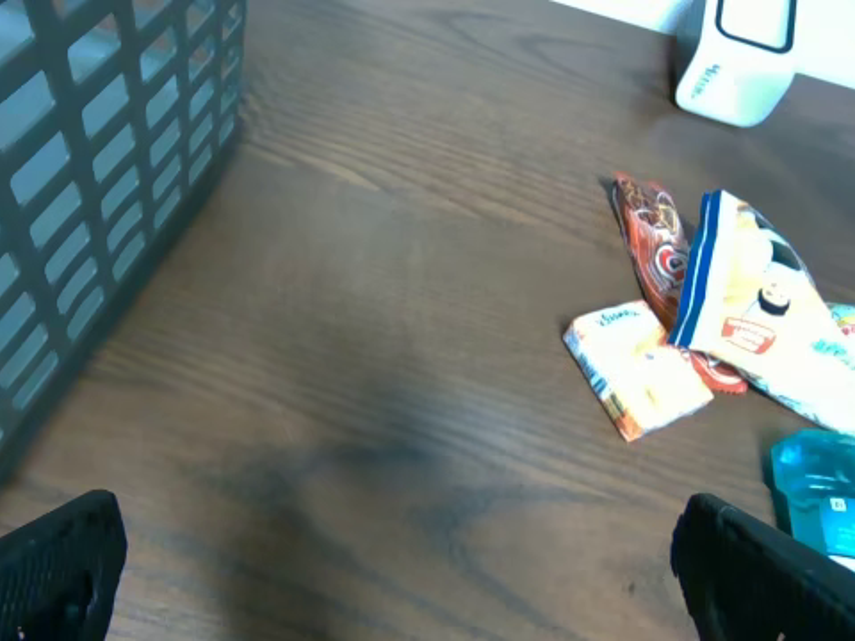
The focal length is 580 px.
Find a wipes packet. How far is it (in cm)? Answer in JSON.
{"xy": [651, 390], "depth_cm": 32.4}
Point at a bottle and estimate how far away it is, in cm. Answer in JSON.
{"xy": [852, 490], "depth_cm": 30.8}
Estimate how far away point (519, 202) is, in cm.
42.0
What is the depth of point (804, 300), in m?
0.34
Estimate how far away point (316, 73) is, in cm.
45.5
